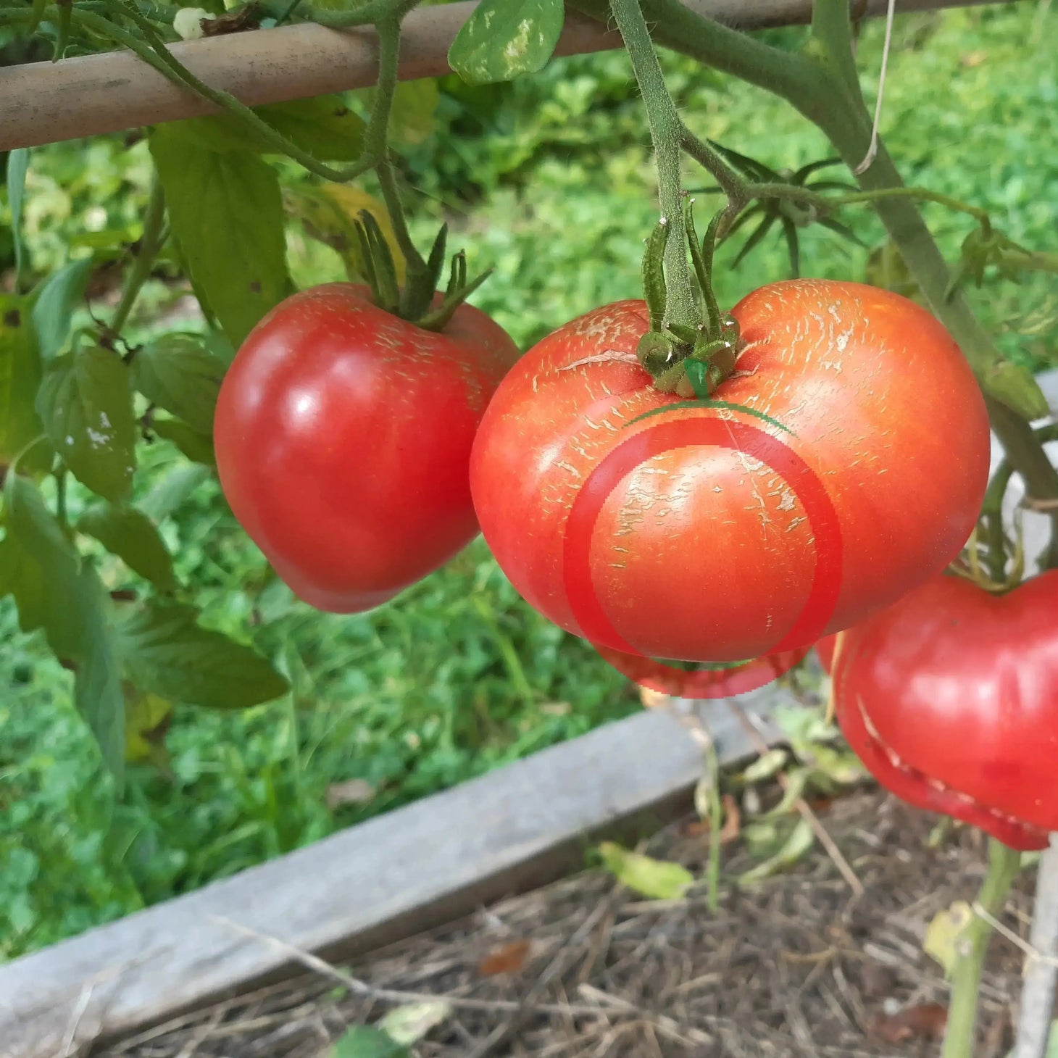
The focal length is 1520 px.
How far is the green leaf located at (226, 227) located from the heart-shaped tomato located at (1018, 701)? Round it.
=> Approximately 25 centimeters
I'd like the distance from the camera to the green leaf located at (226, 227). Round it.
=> Approximately 41 centimeters
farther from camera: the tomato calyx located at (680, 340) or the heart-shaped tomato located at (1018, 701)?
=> The heart-shaped tomato
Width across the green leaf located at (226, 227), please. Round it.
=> Approximately 3 centimeters
